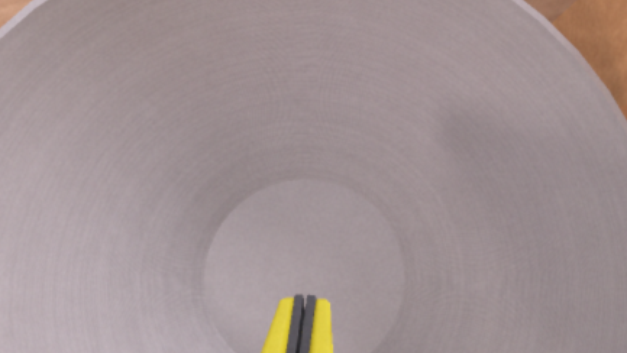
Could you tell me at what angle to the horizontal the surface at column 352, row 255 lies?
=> 0°
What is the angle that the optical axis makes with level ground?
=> 84°
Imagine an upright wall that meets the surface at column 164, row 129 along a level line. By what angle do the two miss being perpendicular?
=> 49°
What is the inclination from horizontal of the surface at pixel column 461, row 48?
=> 55°
